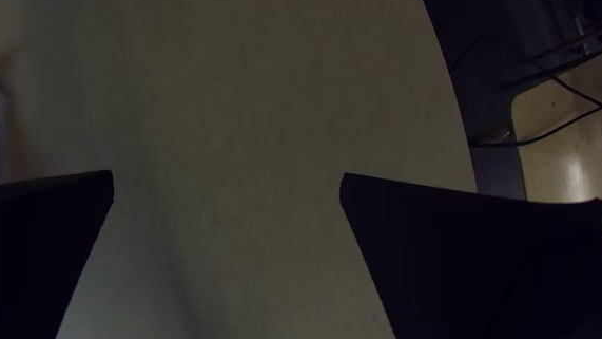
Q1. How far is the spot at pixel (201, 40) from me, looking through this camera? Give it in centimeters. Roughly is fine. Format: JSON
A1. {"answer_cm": 31}

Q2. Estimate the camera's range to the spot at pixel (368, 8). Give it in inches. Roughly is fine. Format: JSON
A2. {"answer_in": 13}

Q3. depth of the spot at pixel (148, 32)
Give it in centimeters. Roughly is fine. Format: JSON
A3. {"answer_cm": 30}

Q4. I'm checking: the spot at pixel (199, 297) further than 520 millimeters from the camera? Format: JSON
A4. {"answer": false}

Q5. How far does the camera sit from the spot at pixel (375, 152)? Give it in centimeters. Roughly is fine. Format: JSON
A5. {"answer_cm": 34}

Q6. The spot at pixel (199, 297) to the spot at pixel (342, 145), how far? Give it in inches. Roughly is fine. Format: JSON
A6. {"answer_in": 8}

